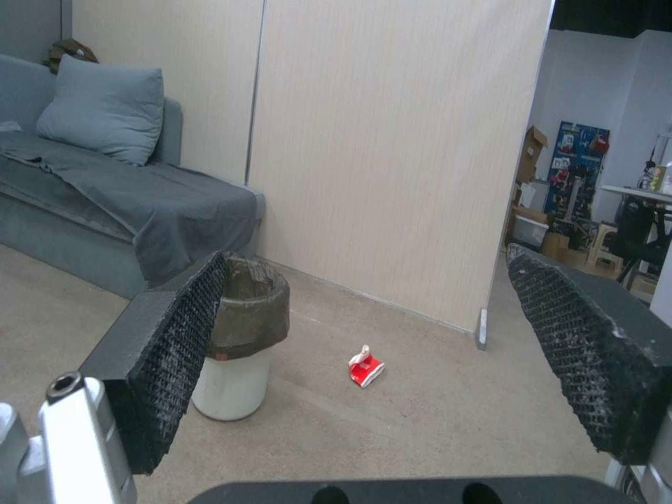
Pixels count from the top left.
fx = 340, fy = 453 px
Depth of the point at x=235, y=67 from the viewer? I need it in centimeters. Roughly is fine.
177 centimeters
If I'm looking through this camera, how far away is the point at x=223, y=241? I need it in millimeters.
1450 millimeters
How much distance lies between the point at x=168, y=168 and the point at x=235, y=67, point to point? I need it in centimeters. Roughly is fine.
52 centimeters
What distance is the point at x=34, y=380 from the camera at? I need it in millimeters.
816 millimeters
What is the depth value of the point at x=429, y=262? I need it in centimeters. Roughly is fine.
164 centimeters
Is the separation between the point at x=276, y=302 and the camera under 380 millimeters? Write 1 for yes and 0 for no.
0
